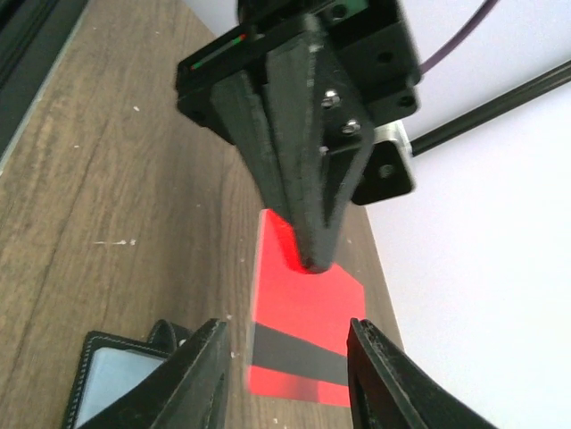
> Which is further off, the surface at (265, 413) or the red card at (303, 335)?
surface at (265, 413)
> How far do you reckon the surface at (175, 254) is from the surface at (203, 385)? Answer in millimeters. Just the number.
238
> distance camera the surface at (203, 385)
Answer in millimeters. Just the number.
66
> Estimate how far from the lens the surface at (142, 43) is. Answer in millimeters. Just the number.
378
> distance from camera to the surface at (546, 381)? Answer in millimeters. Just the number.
544
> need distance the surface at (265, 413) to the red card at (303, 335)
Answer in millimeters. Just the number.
232
